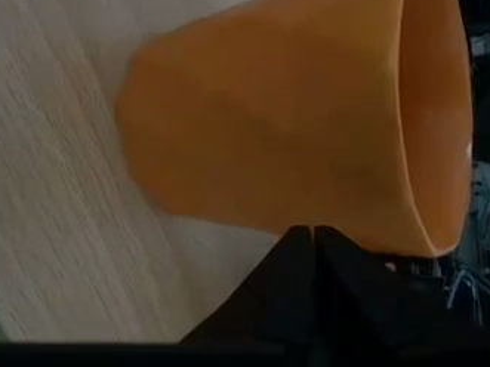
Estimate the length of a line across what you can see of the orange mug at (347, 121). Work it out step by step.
Actual size ≈ 13.0 cm
Edges: (138, 184), (469, 85)
Size in the image = √((469 − 138)² + (184 − 85)²) = 345 px
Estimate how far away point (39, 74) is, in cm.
15.0
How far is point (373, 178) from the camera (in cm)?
12.1
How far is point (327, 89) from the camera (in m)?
0.119
